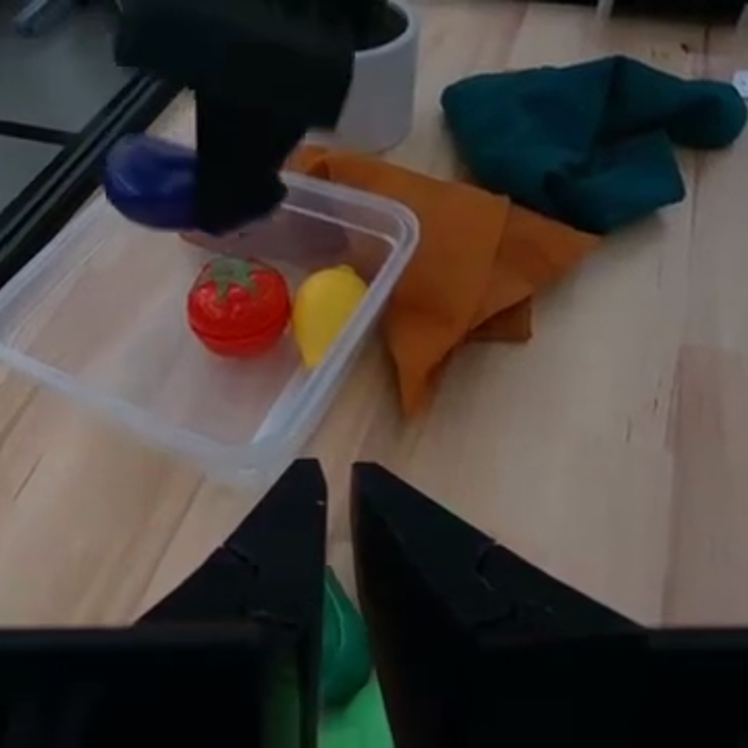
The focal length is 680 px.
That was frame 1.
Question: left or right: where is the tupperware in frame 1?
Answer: Left.

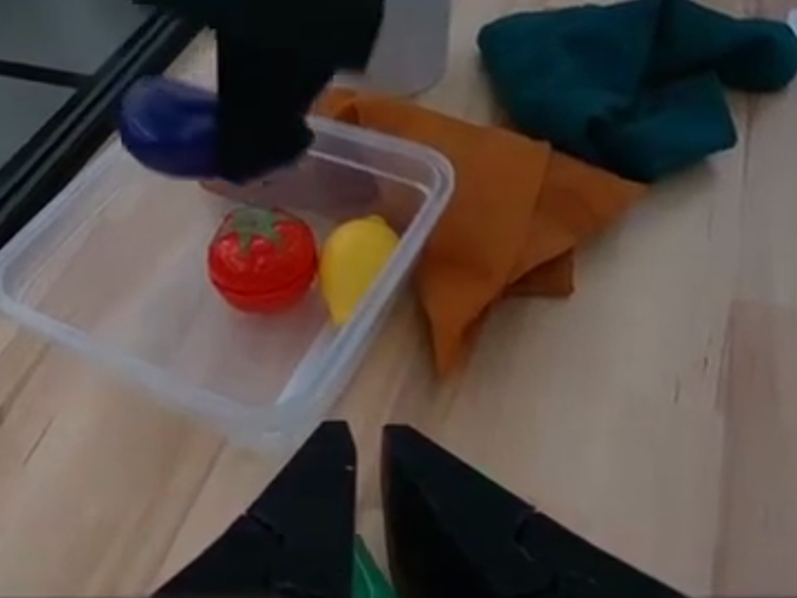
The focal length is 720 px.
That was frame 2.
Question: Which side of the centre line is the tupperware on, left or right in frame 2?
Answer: Left.

